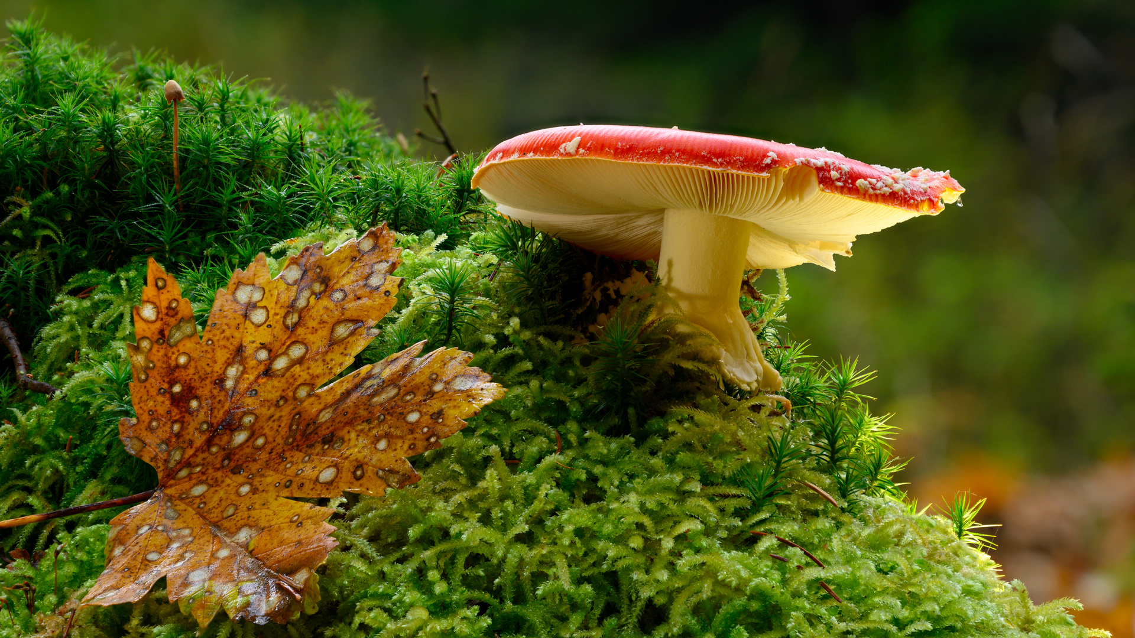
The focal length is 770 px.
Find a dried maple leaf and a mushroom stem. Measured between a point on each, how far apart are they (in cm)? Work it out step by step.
Dried maple leaf: pixel (270, 428), depth: about 16.7 cm
Mushroom stem: pixel (715, 289), depth: about 23.4 cm
Offset across the image: about 11.4 cm
Depth offset = 23.4 - 16.7 = 6.7 cm
Distance = sqrt(offset across the image^2 + depth offset^2) = sqrt(11.4^2 + 6.7^2) = 13.2 cm
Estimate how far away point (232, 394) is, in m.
0.166
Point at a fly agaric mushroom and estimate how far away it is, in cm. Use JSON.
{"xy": [704, 210], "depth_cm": 22.6}
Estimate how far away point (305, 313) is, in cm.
17.0
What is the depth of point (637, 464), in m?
0.196
